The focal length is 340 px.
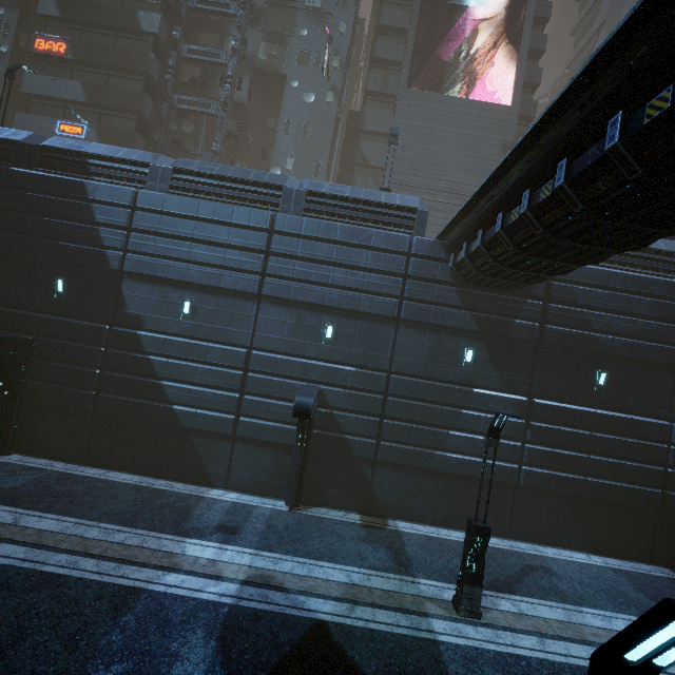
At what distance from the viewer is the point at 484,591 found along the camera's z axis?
1041cm

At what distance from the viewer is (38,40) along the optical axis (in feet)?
80.8

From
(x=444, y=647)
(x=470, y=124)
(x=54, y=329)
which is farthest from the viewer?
(x=470, y=124)

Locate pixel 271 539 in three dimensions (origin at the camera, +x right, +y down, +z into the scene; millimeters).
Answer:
(-2187, 6700, 11195)

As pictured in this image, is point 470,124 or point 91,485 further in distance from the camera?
point 470,124

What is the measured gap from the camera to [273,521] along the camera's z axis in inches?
485

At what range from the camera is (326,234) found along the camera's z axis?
14.4 m

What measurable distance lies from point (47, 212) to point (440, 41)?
159ft

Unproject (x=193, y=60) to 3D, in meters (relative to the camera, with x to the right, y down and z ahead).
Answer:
(-11.10, -21.35, 26.03)

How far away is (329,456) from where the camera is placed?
14.2 meters

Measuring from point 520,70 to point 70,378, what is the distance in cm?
3595

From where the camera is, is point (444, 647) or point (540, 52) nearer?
point (444, 647)

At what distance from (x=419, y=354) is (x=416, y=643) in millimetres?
9278

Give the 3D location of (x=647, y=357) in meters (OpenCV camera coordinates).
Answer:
(13.02, 0.82, 14.20)

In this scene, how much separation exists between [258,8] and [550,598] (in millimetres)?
41496

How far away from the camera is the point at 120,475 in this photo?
13.9 metres

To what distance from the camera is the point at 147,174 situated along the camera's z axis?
15.2 metres

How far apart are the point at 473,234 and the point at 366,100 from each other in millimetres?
24830

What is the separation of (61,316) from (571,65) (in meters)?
78.6

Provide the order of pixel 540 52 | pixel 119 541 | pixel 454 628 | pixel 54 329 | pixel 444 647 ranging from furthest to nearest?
1. pixel 540 52
2. pixel 54 329
3. pixel 119 541
4. pixel 454 628
5. pixel 444 647

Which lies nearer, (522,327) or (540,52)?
(522,327)

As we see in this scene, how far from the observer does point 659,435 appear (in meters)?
14.1

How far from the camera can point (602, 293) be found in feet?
46.9
